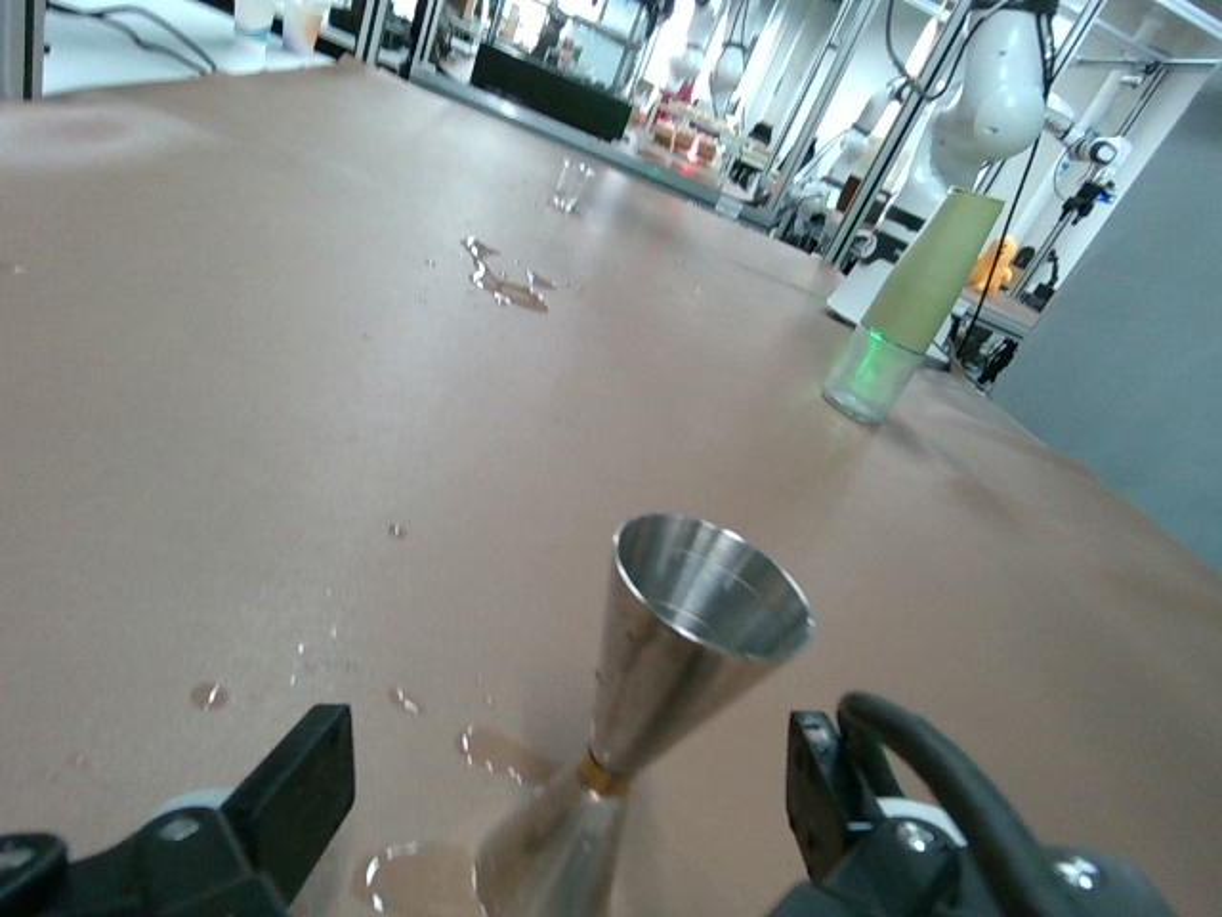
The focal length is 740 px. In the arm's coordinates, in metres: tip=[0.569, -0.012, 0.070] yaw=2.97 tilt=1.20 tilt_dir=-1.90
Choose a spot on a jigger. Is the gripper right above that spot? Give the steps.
Jigger: pixel (667, 692)
Spot straight below the gripper: (570, 746)
Offset right in the picture ≈ 0.013 m
Offset up in the picture ≈ -0.002 m
Picture right, in the arm's axes = (cos(yaw), sin(yaw)) = (cos(2.97), sin(2.97)) = (-0.985, 0.171)
Picture up, in the arm's axes = (-sin(yaw), cos(yaw)) = (-0.171, -0.985)
Move = offset right · picture right + offset up · picture up = 0.013 · (-0.985, 0.171) + (-0.002) · (-0.171, -0.985) = (-0.012, 0.004) m
Goal = tip + move = (0.569, -0.012) + (-0.012, 0.004) = (0.557, -0.008) m
Length of the move = √((-0.012)² + 0.004²) = 0.013 m
Lined up (within 0.02 m)? 0.013 < 0.02, so yes
